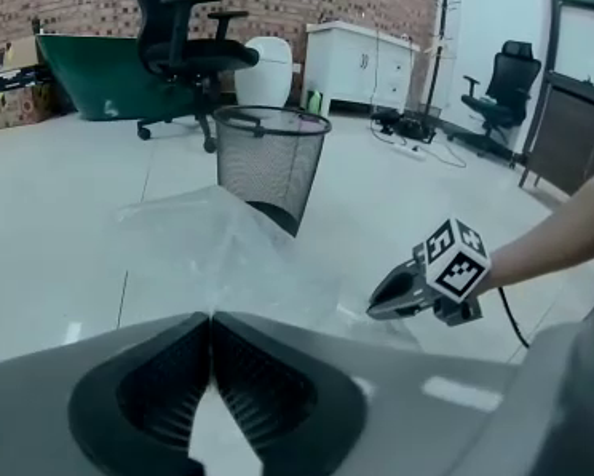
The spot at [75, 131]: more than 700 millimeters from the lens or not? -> yes
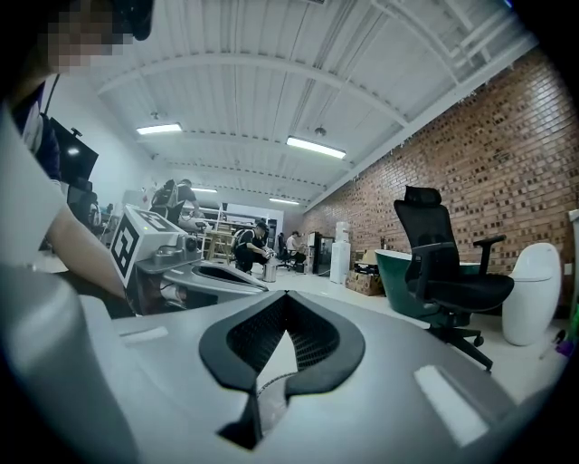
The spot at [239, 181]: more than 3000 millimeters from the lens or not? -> yes
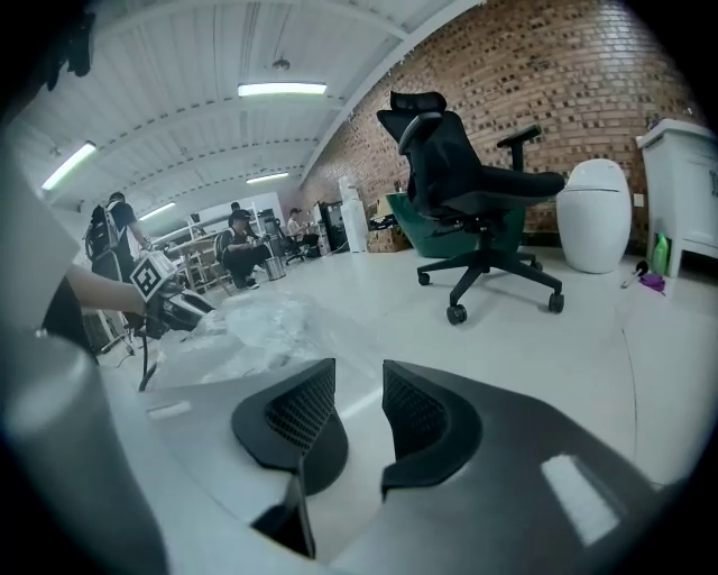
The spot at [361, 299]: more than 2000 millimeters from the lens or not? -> no
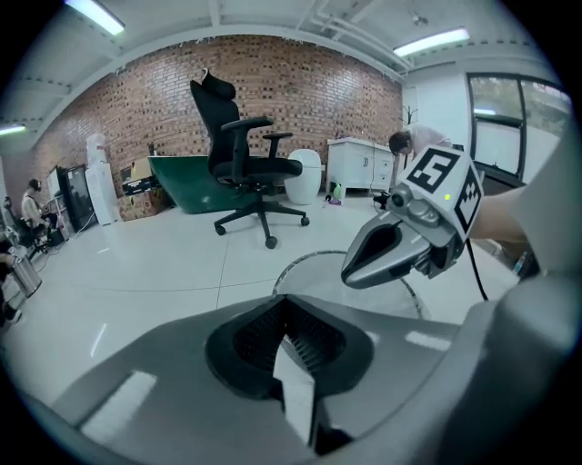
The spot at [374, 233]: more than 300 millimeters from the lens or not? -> no
